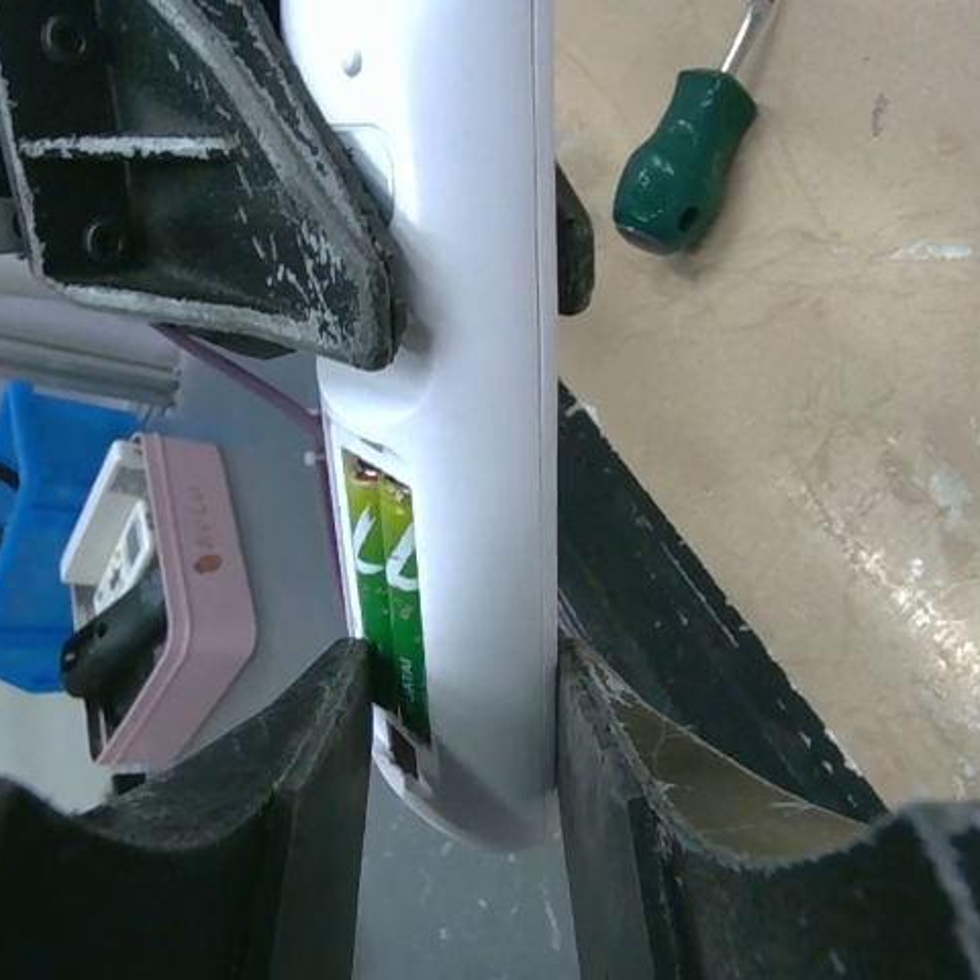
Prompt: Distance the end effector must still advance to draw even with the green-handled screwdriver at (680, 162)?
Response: ~202 millimeters

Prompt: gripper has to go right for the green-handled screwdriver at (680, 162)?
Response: yes

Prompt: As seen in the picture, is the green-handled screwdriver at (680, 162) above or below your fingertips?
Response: above

